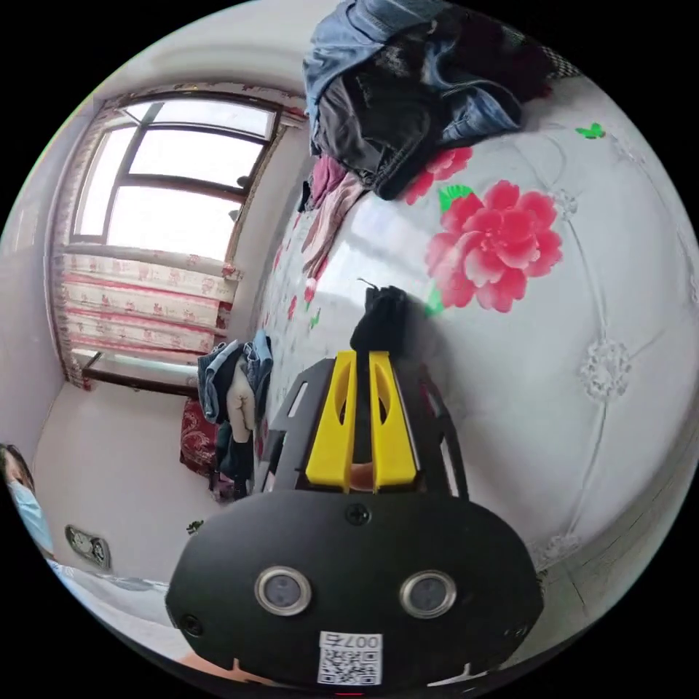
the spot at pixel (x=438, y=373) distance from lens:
16.3 cm
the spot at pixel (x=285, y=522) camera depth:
4.2 cm
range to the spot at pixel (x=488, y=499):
10.2 cm
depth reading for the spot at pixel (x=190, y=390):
148.5 cm
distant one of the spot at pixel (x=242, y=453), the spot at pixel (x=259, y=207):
The spot at pixel (x=259, y=207)
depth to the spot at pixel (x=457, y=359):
14.9 cm
